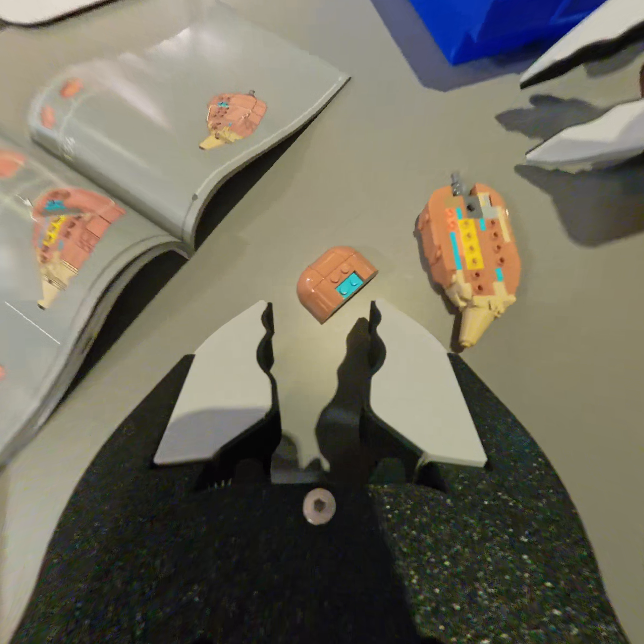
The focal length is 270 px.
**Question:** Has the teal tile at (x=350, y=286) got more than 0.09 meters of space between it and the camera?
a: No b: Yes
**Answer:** b: Yes

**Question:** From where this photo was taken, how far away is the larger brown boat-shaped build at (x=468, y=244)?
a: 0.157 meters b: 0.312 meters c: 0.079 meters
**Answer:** a: 0.157 meters

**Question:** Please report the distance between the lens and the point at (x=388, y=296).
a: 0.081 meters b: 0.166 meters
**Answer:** b: 0.166 meters

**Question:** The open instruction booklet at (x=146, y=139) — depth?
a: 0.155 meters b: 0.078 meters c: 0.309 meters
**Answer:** a: 0.155 meters

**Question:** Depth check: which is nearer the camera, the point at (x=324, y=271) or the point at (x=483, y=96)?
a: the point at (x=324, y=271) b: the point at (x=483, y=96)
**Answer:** a: the point at (x=324, y=271)

